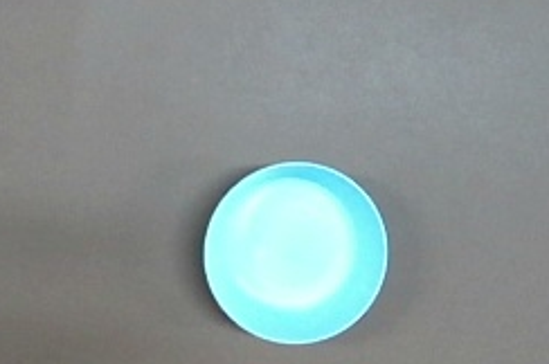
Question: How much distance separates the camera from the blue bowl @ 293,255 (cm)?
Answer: 60.7

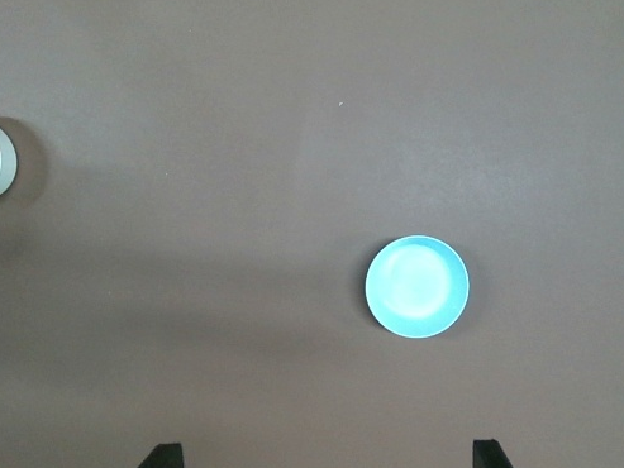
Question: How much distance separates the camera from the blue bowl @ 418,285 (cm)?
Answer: 60.6

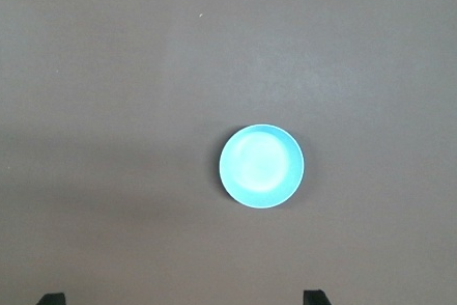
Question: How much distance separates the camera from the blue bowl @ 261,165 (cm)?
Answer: 60.7

